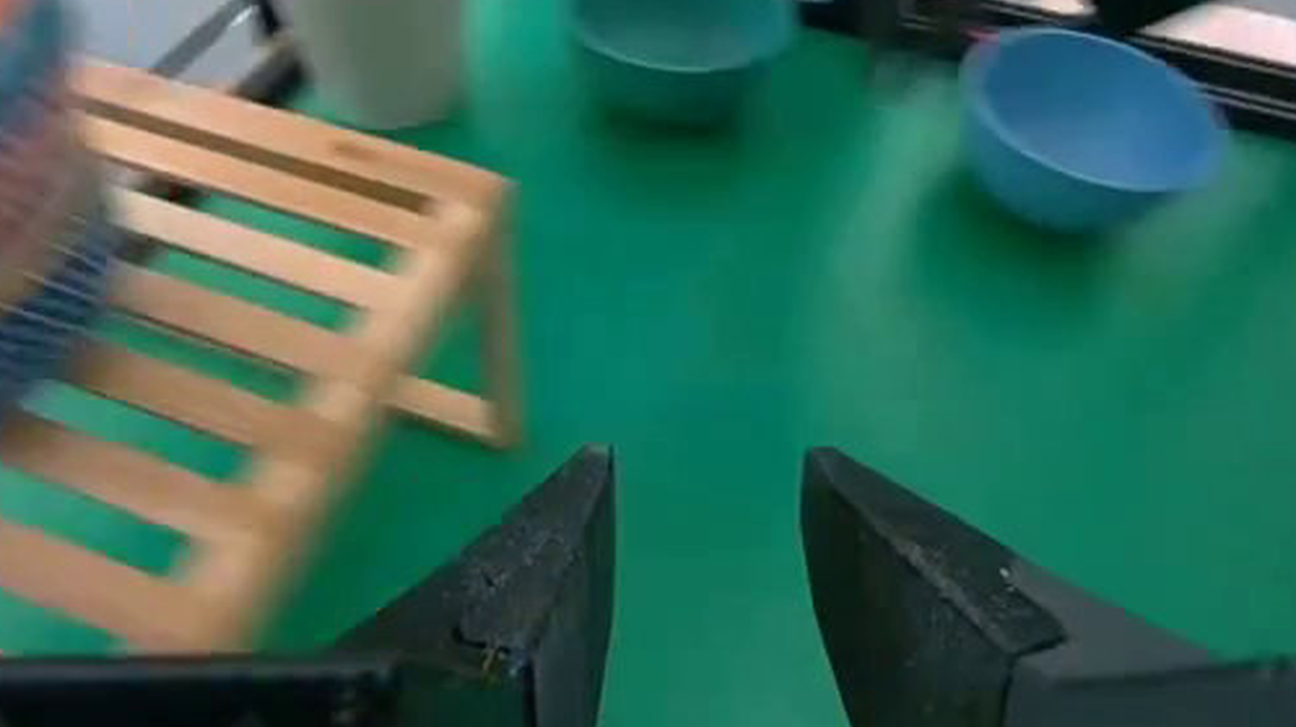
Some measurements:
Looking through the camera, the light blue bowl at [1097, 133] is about 554 millimeters away.
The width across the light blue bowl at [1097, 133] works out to 152 millimeters.
